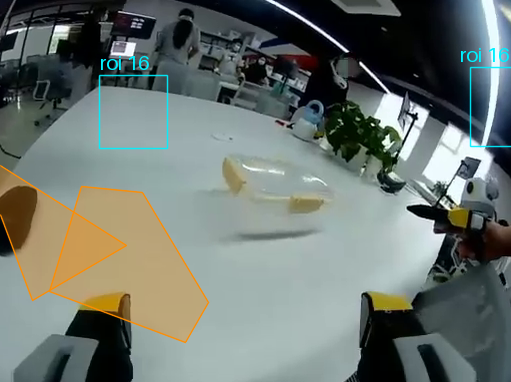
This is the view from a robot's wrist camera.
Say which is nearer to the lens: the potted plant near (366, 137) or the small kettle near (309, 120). The potted plant.
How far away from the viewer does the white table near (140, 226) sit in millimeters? 216 mm.
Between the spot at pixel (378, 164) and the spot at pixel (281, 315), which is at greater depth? The spot at pixel (378, 164).
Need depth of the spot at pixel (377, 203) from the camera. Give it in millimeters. 624 mm.
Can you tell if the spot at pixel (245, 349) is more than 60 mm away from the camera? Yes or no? Yes.
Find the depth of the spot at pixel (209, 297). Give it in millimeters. 178 mm.
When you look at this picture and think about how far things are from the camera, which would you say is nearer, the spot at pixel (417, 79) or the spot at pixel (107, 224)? The spot at pixel (107, 224).
